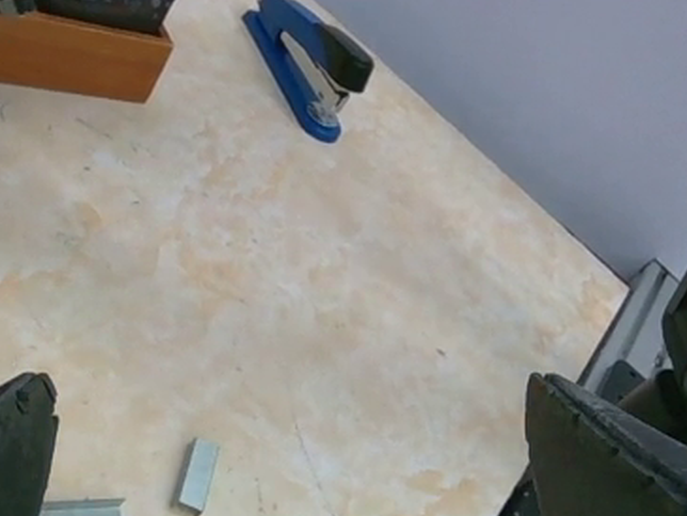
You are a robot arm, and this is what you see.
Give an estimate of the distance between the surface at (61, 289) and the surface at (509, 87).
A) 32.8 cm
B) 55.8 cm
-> B
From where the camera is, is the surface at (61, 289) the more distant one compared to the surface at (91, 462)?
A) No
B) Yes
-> B
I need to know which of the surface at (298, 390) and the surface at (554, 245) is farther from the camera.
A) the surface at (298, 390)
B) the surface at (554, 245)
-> B
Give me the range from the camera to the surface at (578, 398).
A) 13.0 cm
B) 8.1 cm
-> A
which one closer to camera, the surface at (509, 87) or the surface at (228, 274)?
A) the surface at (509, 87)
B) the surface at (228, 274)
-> B
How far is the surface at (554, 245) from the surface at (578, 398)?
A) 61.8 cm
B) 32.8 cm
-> A
